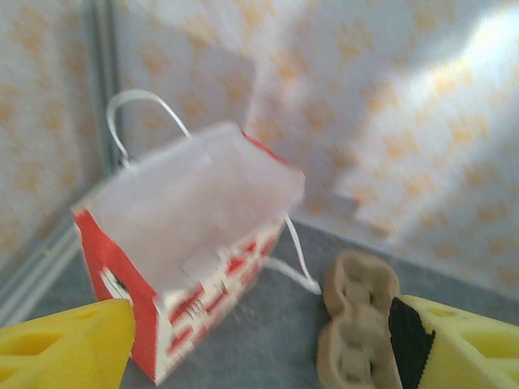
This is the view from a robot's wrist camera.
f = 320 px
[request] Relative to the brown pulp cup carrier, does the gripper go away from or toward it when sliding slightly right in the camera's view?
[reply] toward
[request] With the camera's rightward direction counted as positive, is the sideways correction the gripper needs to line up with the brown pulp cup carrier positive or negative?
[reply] positive
